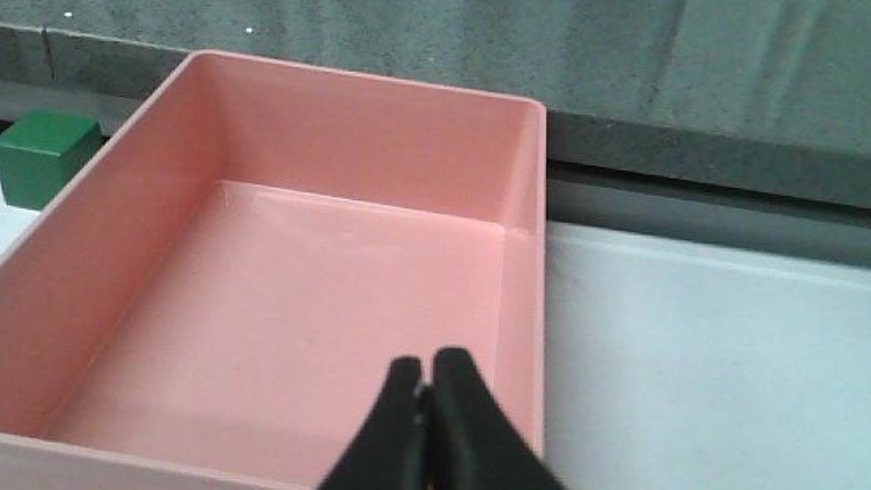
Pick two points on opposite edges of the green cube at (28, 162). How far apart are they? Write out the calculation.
Real span ≈ 6.6 cm
Opposite edges: (2, 189), (74, 117)
Apparent span = √((74 − 2)² + (189 − 117)²) = 102 px
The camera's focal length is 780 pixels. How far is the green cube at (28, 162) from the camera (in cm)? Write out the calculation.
Depth = focal length × real span / apparent span = 780 × 6.6 / 102 = 50.5 cm
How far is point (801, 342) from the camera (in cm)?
51.2
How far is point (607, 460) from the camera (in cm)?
41.8
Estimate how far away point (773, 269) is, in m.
0.57
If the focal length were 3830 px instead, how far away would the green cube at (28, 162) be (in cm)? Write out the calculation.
Depth = focal length × real span / apparent span = 3830 × 6.6 / 102 = 247.8 cm
